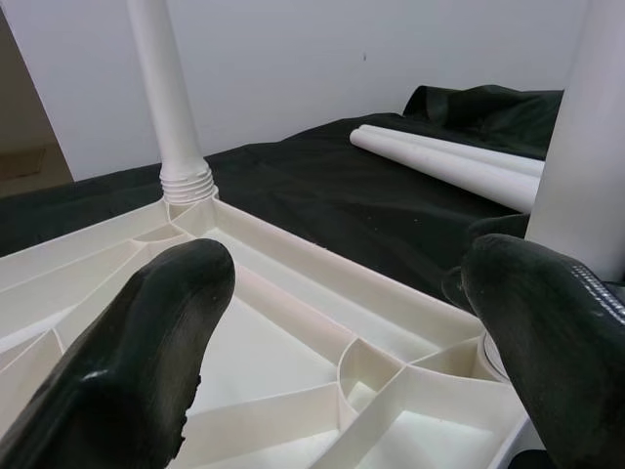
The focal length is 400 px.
Q: Depth reading at the point at (x=511, y=291)?
A: Roughly 80 millimetres.
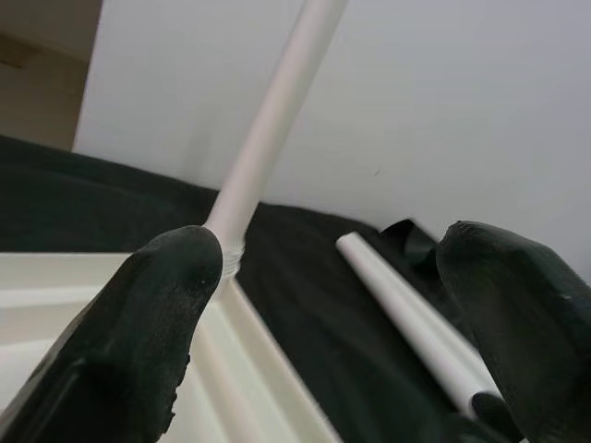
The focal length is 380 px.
Q: Depth reading at the point at (x=258, y=289)?
A: Roughly 385 millimetres.
